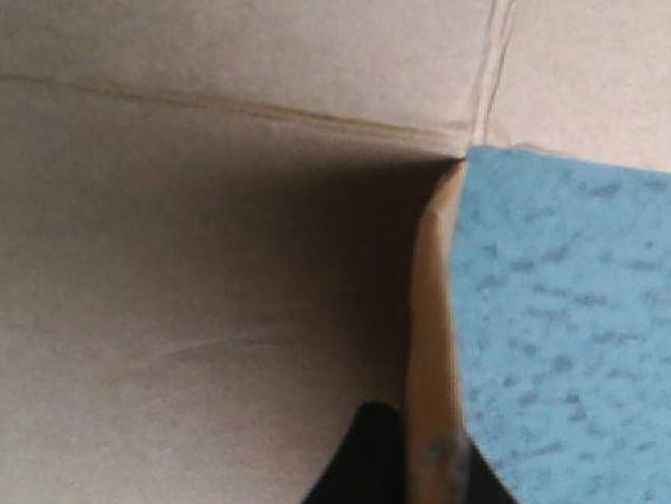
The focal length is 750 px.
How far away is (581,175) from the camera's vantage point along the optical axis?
0.140 m

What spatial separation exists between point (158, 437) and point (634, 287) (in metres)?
0.098

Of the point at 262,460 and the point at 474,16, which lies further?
the point at 262,460

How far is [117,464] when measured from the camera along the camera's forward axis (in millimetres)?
138

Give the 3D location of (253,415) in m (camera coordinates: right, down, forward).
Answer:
(-0.015, 0.030, 0.141)

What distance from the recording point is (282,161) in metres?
0.125

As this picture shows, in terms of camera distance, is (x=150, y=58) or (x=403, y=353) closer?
(x=150, y=58)

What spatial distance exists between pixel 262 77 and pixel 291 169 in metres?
0.015

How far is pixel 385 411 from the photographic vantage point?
0.373ft

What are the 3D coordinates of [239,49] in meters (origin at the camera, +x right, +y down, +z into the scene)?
(-0.014, -0.031, 0.117)

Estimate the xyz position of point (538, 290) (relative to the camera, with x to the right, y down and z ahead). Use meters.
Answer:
(0.040, 0.008, 0.147)

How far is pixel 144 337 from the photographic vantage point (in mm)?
130

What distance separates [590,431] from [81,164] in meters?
0.118

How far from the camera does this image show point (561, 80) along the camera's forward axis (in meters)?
0.132

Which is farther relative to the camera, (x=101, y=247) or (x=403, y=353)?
(x=403, y=353)

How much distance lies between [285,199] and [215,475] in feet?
0.180

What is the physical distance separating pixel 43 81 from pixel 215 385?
0.188ft

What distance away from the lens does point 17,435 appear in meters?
0.131

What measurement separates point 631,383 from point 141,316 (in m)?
0.104

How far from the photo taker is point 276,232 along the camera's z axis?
0.424 feet

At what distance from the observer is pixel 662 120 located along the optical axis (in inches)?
5.50
